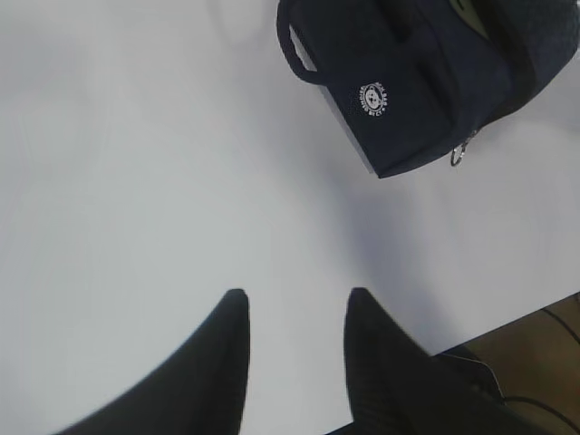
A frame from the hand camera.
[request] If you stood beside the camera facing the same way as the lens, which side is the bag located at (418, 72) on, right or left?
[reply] right
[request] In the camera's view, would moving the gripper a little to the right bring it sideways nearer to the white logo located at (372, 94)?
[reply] yes
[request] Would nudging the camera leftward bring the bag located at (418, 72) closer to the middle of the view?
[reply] no
